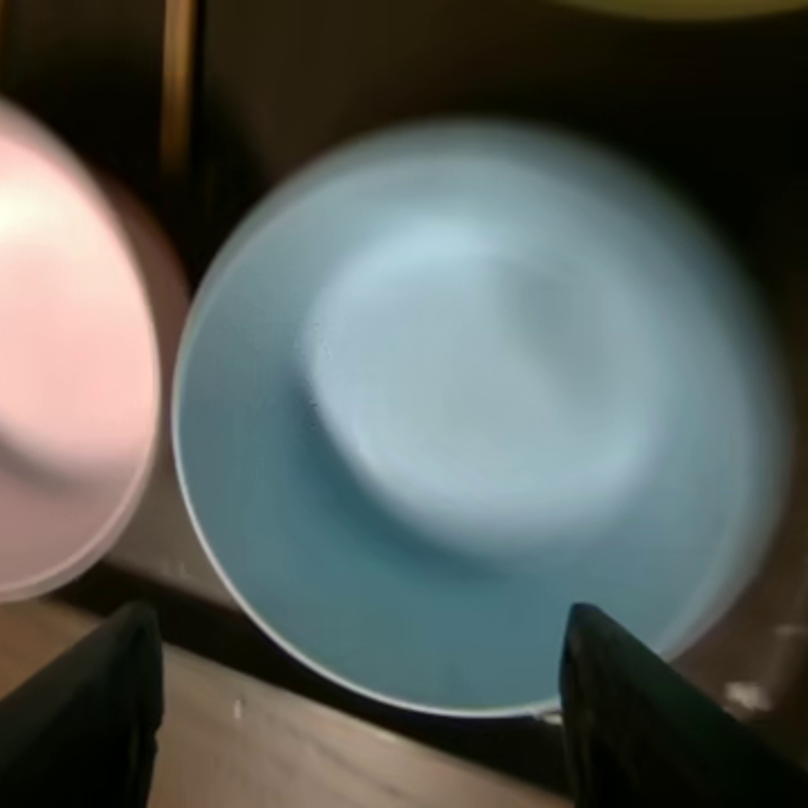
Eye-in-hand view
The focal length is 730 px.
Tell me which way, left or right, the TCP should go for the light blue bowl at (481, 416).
Right.
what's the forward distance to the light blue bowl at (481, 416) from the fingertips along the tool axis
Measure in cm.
10.6 cm.
